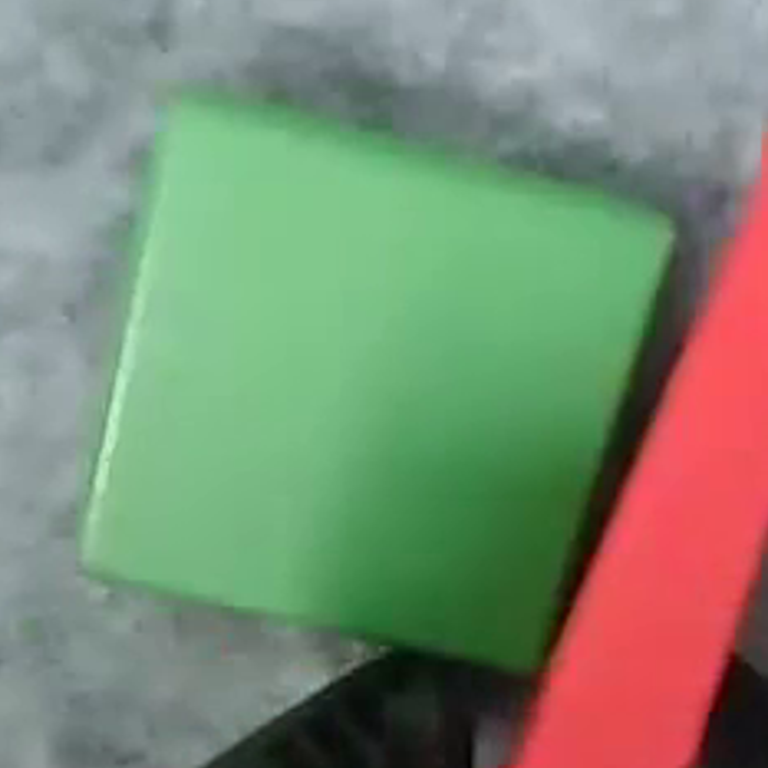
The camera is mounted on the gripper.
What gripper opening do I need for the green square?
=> 0.033 meters
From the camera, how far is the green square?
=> 0.098 meters
